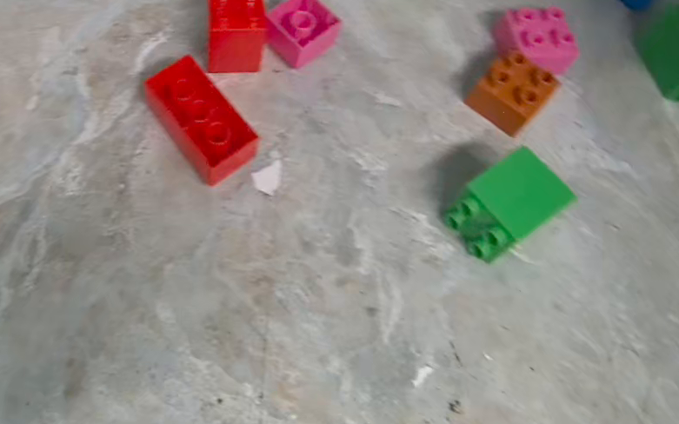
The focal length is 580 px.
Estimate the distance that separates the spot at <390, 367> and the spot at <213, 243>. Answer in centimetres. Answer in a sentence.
A straight line from the spot at <390, 367> to the spot at <213, 243> would be 9.7cm long.
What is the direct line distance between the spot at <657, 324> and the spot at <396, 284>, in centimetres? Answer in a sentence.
Measured in 3D, the distance from the spot at <657, 324> to the spot at <396, 284> is 12.0cm.
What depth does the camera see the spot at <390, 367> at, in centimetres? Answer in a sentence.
The estimated depth of the spot at <390, 367> from the camera is 30.4cm.
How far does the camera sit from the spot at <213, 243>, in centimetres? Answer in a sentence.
Measured from the camera, the spot at <213, 243> is 30.4cm away.
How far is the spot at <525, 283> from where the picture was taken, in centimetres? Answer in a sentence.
The distance from the camera to the spot at <525, 283> is 33.9cm.
